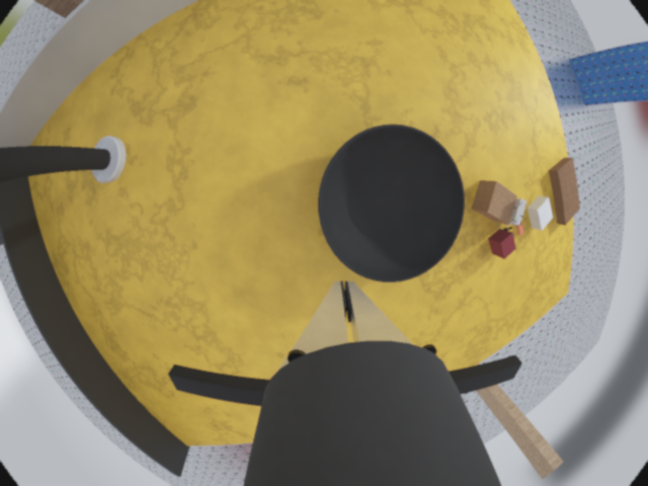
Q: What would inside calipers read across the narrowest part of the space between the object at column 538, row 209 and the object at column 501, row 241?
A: around 4.4 in
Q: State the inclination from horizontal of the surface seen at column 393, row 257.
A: around 40 deg
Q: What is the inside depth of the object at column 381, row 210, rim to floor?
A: around 2.6 in
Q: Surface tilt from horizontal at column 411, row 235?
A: around 28 deg
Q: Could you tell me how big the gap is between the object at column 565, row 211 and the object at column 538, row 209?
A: around 2.7 in
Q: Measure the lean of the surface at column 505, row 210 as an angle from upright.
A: around 90 deg
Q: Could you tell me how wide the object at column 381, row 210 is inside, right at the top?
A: around 8.9 in
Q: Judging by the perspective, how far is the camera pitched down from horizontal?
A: around 75 deg
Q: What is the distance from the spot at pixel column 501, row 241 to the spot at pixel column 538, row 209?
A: around 6.0 in
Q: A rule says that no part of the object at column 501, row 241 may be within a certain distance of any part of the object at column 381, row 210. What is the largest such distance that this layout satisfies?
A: around 5.7 in
